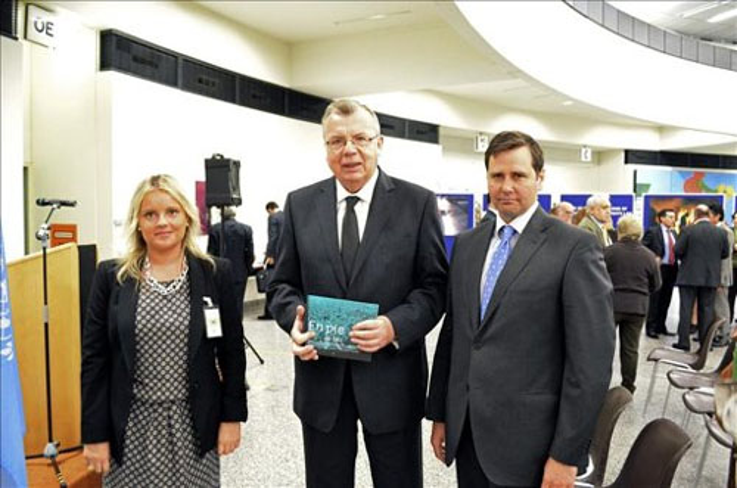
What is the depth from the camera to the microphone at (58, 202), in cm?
320.5
